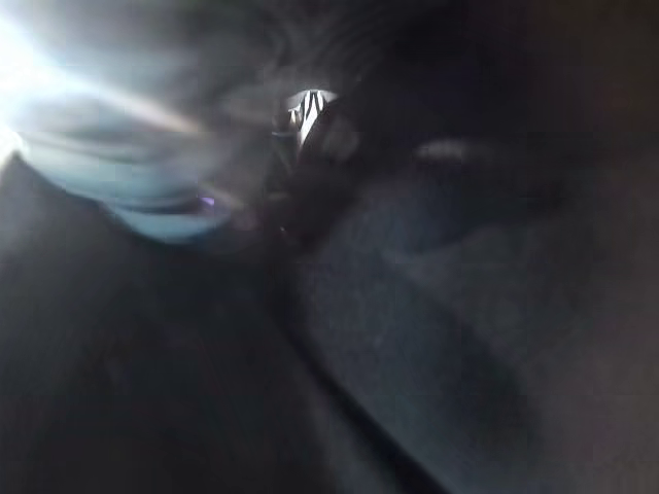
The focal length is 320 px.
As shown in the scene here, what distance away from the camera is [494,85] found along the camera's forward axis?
6.4 centimetres

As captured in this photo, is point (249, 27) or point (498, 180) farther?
point (498, 180)

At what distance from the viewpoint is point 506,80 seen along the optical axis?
0.063 m

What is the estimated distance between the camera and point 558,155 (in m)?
0.062

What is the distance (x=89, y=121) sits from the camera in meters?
0.053

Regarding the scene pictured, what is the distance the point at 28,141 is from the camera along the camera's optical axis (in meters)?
0.047

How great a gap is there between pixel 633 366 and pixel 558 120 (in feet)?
0.143

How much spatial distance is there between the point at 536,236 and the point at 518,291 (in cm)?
1.2

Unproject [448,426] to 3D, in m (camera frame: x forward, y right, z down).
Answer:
(0.053, 0.022, 0.027)

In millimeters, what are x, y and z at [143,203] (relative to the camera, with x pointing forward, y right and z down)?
(72, -37, -13)

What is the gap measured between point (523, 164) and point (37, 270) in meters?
0.092

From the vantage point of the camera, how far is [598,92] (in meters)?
0.057

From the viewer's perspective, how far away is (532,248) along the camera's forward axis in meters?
0.062

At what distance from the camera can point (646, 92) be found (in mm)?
57

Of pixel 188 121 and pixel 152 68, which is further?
pixel 188 121

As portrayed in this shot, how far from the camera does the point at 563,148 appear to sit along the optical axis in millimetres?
61

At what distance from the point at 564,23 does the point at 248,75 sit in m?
0.058

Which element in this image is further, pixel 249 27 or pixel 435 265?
pixel 435 265

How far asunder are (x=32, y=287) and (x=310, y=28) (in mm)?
73

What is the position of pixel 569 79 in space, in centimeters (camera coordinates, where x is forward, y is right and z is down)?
(5.8, 4.6, -3.3)
